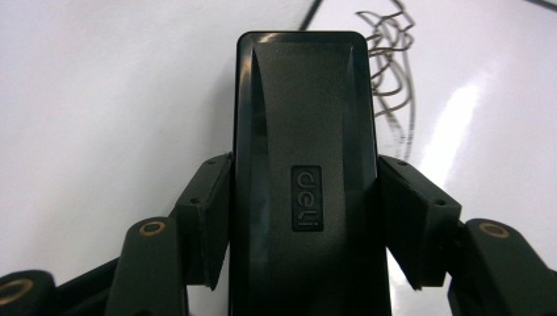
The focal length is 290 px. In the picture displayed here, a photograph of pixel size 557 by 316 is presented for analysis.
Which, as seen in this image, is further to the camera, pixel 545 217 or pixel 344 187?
pixel 545 217

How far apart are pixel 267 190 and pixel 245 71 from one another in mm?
37

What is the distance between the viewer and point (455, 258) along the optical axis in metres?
0.064

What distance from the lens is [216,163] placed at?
0.284ft

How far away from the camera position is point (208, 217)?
6.6 cm

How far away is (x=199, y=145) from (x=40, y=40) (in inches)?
4.04

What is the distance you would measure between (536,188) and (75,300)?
16.6 cm

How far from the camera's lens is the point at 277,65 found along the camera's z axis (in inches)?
3.46

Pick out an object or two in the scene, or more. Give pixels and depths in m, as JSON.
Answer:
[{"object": "dark scribble", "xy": [390, 73], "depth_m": 0.135}, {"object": "black block eraser", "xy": [305, 132], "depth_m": 0.084}]

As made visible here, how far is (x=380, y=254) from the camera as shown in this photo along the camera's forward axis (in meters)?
0.077

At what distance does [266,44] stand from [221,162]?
0.040 meters

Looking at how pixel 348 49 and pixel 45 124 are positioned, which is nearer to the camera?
pixel 348 49

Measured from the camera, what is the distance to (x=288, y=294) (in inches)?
2.96

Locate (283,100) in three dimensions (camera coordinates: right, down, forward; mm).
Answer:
(2, -17, 85)

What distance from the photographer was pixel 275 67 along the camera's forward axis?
8.8 cm

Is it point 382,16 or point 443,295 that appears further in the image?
point 382,16

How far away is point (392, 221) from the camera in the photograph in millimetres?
77

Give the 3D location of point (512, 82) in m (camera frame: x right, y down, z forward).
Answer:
(0.112, -0.036, 0.133)
